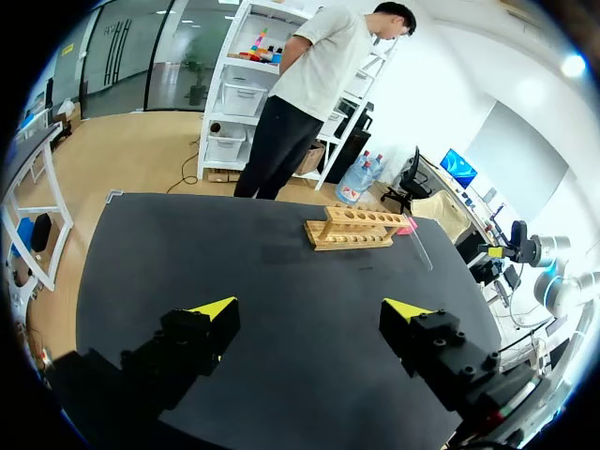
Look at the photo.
the point at <176, 156> z-depth - 1463 mm
the point at <231, 281> camera range - 269 mm
the point at <254, 299> distance from lens - 267 mm
distance camera to the point at <249, 333> - 229 mm
estimated depth of the point at <365, 332> - 299 mm
farther from camera (the point at <472, 172> vs the point at <457, 290>) - the point at <472, 172>
